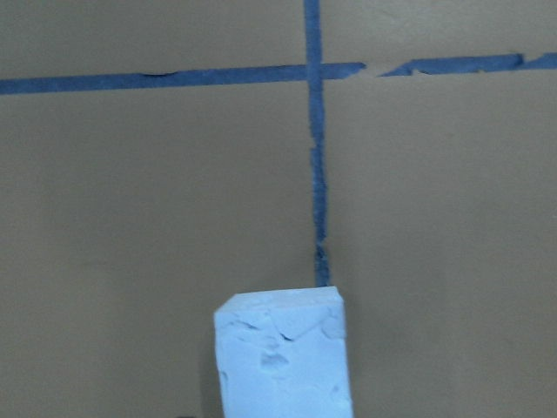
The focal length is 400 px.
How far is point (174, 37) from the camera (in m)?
0.258
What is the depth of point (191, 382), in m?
0.249
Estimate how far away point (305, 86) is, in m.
0.252
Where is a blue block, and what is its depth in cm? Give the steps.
Position in the image: (281, 347)
Edge pixels: (216, 362), (346, 351)
Span in the image = sqrt((346 - 216)^2 + (362 - 351)^2) = 130 px
Physical span: about 5.9 cm
Depth = focal length * physical span / span in the image = 400 * 5.9 / 130 = 18.2 cm
